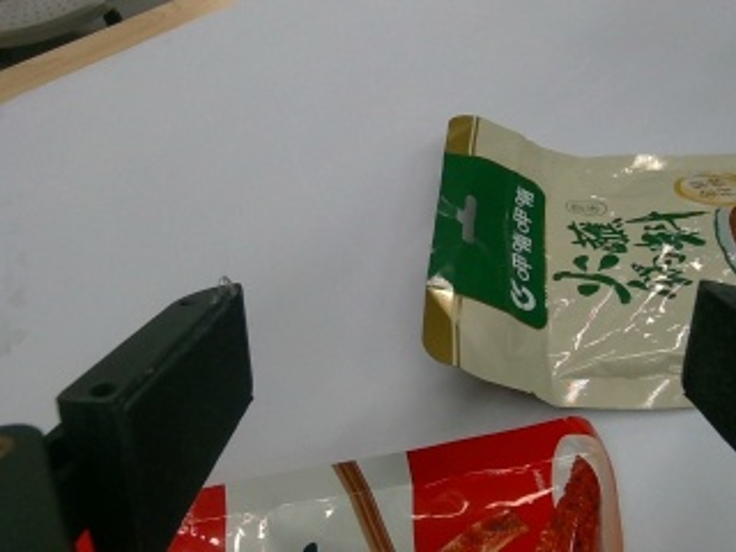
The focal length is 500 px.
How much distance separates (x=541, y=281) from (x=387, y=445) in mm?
84

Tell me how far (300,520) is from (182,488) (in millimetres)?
83

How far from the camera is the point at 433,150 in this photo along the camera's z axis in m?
0.25

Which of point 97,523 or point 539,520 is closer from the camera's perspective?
point 97,523

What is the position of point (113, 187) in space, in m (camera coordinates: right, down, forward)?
(-0.128, -0.045, 0.266)

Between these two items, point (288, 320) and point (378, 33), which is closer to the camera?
point (288, 320)

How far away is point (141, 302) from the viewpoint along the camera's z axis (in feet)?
0.72

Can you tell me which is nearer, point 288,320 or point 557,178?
point 288,320

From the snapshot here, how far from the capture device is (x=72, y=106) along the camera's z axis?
31.4cm

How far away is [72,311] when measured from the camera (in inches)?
8.71

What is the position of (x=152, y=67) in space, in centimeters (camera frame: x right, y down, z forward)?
(-13.5, -13.2, 32.8)

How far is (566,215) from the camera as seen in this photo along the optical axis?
0.683ft

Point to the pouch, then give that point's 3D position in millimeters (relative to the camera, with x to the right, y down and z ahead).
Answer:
(638, 286), at (101, 4, 178)

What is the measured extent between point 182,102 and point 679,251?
0.27m

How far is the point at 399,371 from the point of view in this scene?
0.18 m

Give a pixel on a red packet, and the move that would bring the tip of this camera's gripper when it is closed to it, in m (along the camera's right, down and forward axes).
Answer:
[445,493], offset (0.002, 0.054, 0.027)

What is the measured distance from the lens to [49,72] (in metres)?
0.38

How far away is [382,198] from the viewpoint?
0.23 metres

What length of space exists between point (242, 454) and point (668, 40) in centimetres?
31.4
